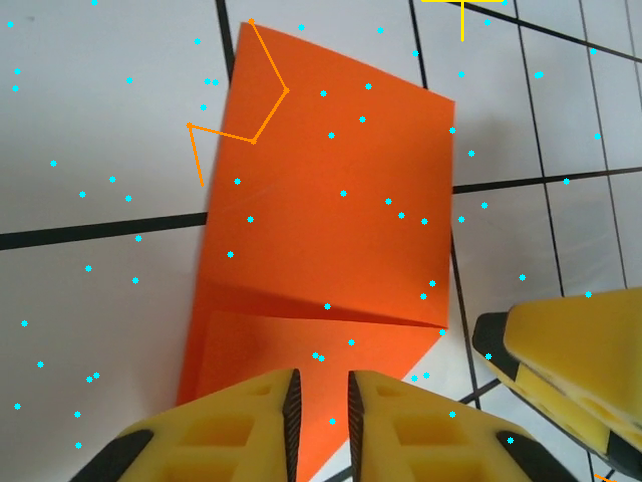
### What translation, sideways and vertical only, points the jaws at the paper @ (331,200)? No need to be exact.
0 cm right, 2 cm up

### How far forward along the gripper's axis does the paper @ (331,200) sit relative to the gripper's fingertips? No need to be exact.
8 cm

